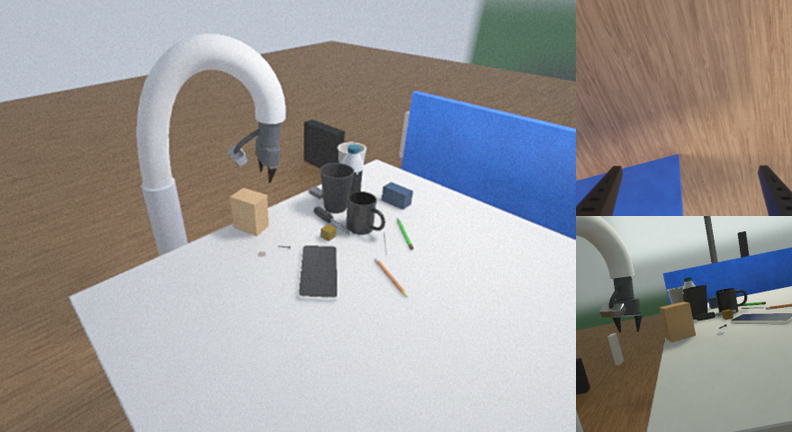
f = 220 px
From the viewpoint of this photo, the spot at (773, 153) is 937 millimetres away.
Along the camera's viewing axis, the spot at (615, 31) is 681 millimetres out.
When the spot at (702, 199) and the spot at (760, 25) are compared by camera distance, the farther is the spot at (702, 199).
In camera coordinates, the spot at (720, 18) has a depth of 682 millimetres.
